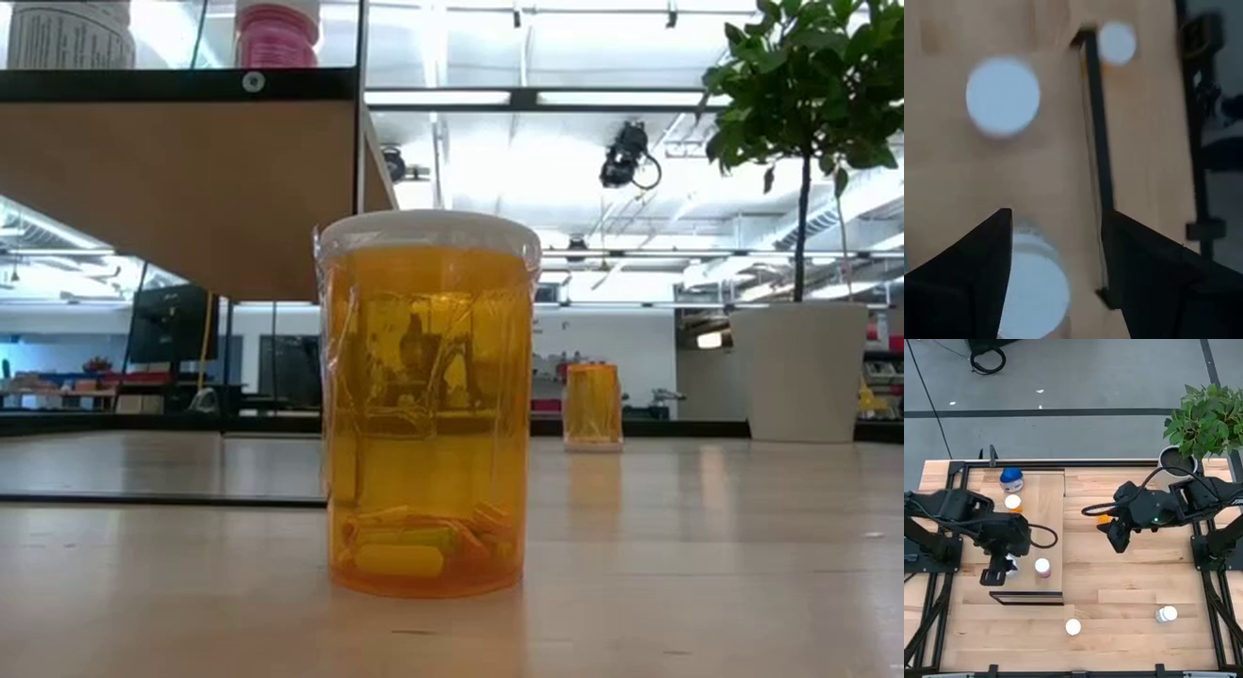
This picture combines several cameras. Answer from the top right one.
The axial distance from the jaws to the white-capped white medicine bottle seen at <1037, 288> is 3cm.
